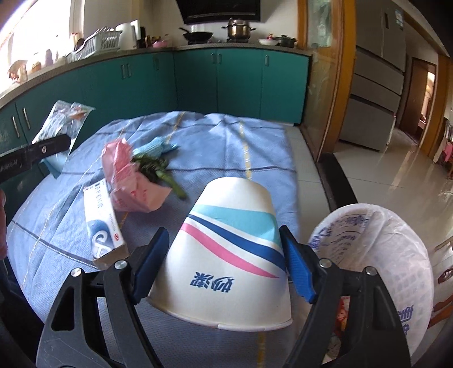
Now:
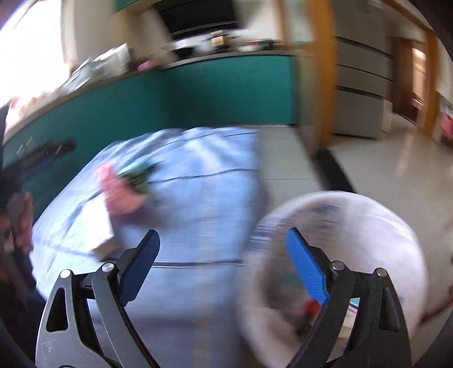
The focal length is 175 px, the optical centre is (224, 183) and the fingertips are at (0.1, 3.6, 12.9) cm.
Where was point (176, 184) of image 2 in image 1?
[203, 177]
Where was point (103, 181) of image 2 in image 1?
[109, 160]
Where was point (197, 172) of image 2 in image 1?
[228, 165]
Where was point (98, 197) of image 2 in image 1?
[99, 183]
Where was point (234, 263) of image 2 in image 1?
[287, 280]
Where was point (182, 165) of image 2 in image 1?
[208, 153]
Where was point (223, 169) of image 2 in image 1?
[258, 166]
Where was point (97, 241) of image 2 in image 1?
[98, 242]
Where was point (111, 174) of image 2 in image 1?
[121, 152]
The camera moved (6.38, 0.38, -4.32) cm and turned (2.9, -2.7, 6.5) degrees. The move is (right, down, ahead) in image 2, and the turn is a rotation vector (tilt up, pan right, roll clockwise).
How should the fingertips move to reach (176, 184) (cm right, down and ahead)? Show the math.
Match in image 1: (203, 177)
Lens distortion: small
Corrected for the turn = (203, 177) rotated by (-2.9, 2.7, -6.5) degrees = (211, 188)
Disparity in x = 211 - 176 = 35 px
Pixels from centre = 211 - 224 = -13 px
Depth = (focal length × move right - pixels from centre × move ahead) / disparity = (175 × 6.38 - (-13) × (-4.32)) / 35 = (1116.5 - 56.16) / 35 = 1060.34 / 35 = 30.3 cm
Right of the camera ≈ -8.6 cm
Down from the camera ≈ 0.2 cm
From the fingertips = (right, down, depth) - fingertips = (-8.6, 0.2, 30.3) - (0.1, 3.6, 12.9) = (-8.7, -3.4, 17.4) cm
Would the fingertips close on that exact spot? no
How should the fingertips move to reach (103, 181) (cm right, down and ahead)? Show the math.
Match in image 1: (109, 160)
Lens distortion: too large to triangulate
Depth by eye ≈ 19.8 cm
Right of the camera ≈ -16.7 cm
Down from the camera ≈ -0.4 cm
From the fingertips = (right, down, depth) - fingertips = (-16.7, -0.4, 19.8) - (0.1, 3.6, 12.9) = (-16.8, -4.0, 6.9) cm
Would the fingertips close on that exact spot? no
